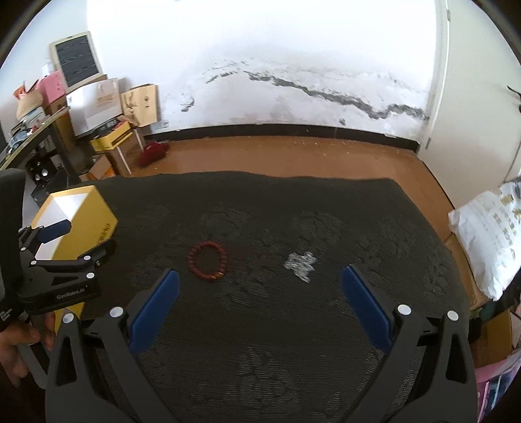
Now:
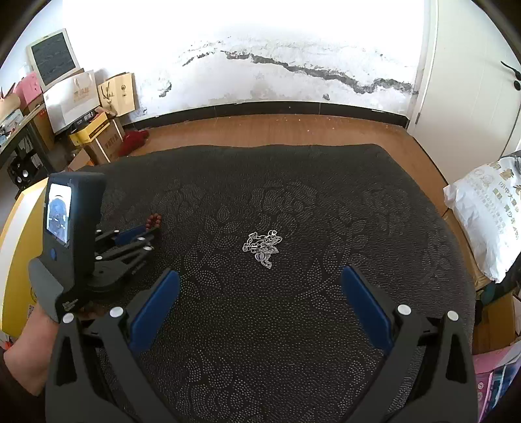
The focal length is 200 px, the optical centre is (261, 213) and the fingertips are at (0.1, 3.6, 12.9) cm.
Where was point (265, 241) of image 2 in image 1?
[302, 260]
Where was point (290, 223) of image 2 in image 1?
[321, 247]
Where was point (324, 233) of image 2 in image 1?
[347, 255]
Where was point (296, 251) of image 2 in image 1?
[326, 269]
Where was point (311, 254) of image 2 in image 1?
[336, 272]
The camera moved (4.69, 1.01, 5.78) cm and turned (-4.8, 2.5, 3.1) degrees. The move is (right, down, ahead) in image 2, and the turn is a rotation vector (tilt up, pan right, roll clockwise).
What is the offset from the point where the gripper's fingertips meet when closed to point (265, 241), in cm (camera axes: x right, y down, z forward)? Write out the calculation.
Match in image 1: (302, 260)
Lens distortion: too large to triangulate
Depth by eye ≈ 23.3 cm
Right of the camera = (x − centre x) × depth / focal length = (265 − 261) × 23.3 / 200 = 0.5 cm
Down from the camera = (y − centre y) × depth / focal length = (241 − 213) × 23.3 / 200 = 3.3 cm
From the fingertips = (right, down, depth) − fingertips = (0.5, 3.3, 23.3) − (0.1, 3.6, 12.9) = (0.4, -0.3, 10.4) cm
Would closing now pinch that exact spot? no
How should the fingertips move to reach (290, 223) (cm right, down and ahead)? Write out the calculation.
Match in image 1: (321, 247)
Lens distortion: too large to triangulate
Depth by eye ≈ 24.8 cm
Right of the camera = (x − centre x) × depth / focal length = (290 − 261) × 24.8 / 200 = 3.6 cm
Down from the camera = (y − centre y) × depth / focal length = (223 − 213) × 24.8 / 200 = 1.2 cm
From the fingertips = (right, down, depth) − fingertips = (3.6, 1.2, 24.8) − (0.1, 3.6, 12.9) = (3.5, -2.4, 11.9) cm
Would closing now pinch that exact spot? no
